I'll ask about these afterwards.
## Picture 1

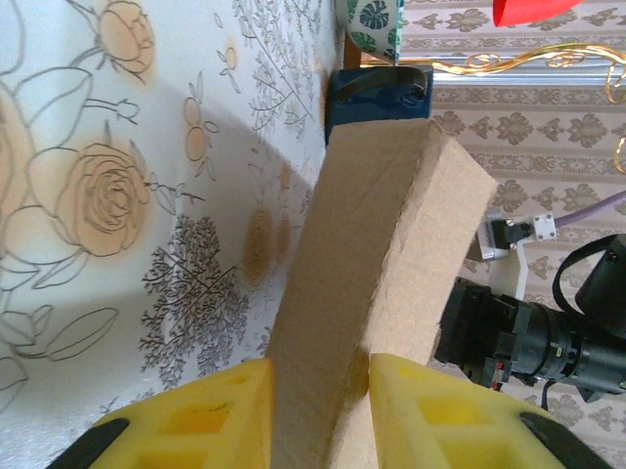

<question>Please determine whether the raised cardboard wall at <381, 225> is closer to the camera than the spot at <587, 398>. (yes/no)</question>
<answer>yes</answer>
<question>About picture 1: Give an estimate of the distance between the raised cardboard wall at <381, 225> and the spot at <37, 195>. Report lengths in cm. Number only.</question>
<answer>7.4</answer>
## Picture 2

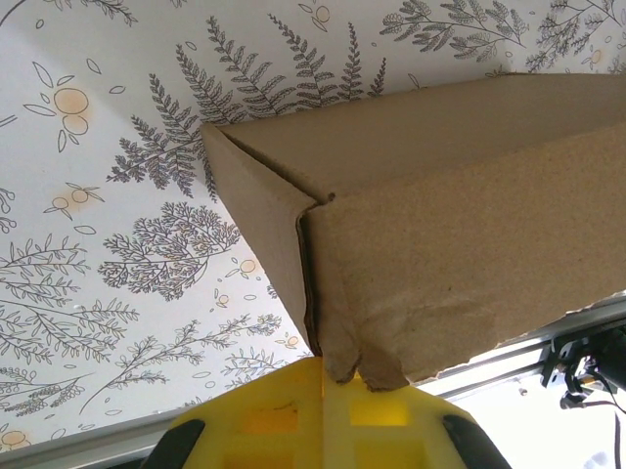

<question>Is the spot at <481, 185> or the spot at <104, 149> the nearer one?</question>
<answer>spot at <481, 185></answer>
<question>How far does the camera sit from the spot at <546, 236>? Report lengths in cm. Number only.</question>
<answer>9.3</answer>
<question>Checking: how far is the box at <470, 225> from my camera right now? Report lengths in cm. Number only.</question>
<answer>8.4</answer>
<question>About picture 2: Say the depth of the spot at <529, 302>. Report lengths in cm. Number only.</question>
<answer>9.6</answer>
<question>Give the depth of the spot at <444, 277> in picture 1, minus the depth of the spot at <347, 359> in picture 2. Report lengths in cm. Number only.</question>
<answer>4.4</answer>
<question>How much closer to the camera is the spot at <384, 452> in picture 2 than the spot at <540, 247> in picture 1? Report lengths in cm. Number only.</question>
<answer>68.9</answer>
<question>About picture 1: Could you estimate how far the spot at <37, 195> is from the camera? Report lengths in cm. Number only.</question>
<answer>7.2</answer>
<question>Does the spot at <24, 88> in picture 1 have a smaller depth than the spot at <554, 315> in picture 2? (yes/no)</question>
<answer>yes</answer>
